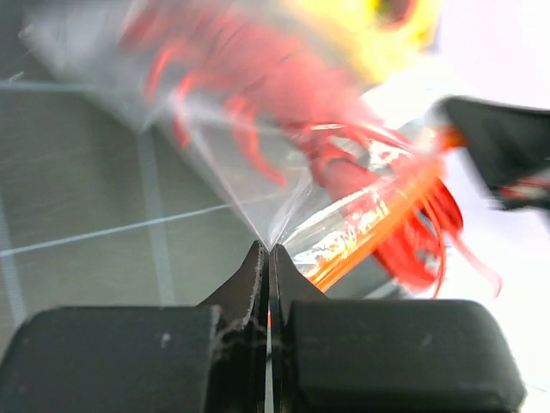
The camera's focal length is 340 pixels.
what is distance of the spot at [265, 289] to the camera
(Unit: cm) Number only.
9.6
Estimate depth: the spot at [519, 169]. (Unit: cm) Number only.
24.1
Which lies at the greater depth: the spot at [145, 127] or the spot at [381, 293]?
spot at [381, 293]
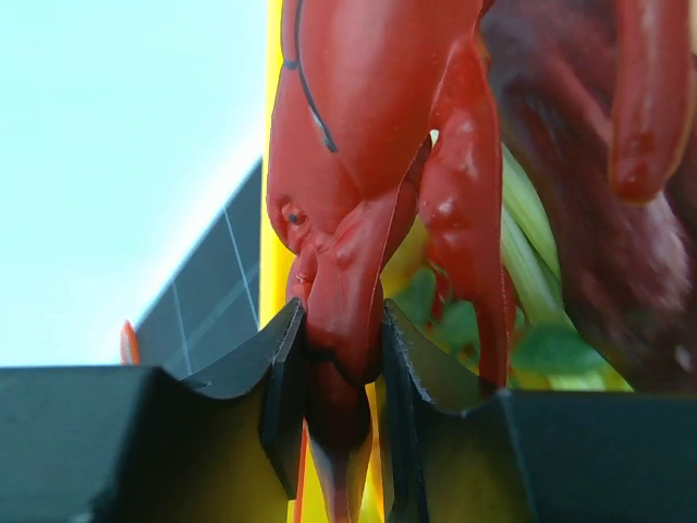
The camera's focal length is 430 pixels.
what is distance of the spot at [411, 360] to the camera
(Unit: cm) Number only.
9.0
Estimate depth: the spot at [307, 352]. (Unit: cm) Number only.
9.5
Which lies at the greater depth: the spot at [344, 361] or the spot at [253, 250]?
spot at [253, 250]
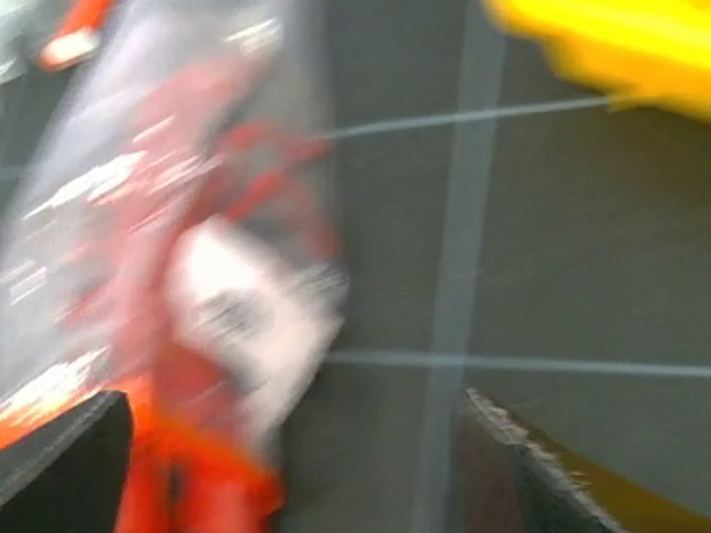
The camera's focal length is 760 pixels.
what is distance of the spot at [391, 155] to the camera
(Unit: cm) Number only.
34.1
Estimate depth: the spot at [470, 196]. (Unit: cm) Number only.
31.8
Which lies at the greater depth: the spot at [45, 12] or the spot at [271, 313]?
spot at [45, 12]
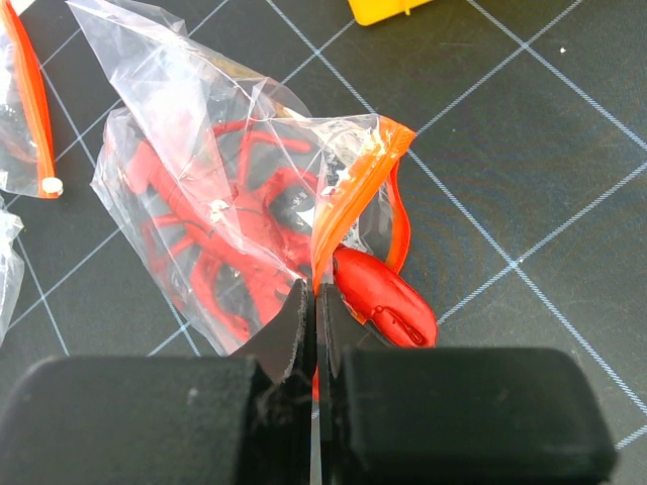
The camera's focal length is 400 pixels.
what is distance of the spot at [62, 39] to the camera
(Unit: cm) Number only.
40.0
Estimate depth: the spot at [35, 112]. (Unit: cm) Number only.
37.1
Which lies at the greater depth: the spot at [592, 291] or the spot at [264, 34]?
spot at [264, 34]
